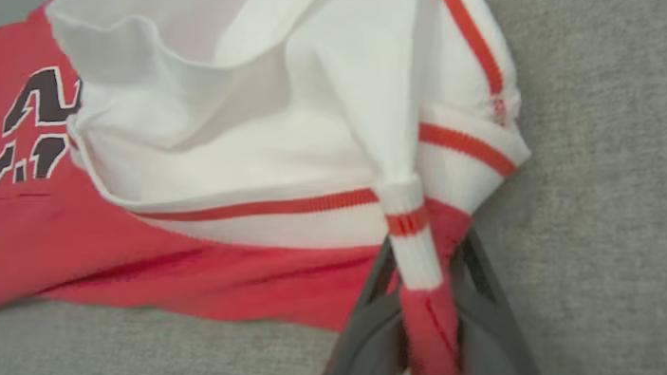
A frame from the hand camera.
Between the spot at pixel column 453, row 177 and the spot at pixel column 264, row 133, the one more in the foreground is the spot at pixel column 453, row 177.
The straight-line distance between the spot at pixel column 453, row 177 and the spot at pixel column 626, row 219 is 3.5 centimeters.
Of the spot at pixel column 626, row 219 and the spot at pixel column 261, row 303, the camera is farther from the spot at pixel column 261, row 303.
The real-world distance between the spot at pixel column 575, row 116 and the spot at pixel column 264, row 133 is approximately 7.4 centimeters.
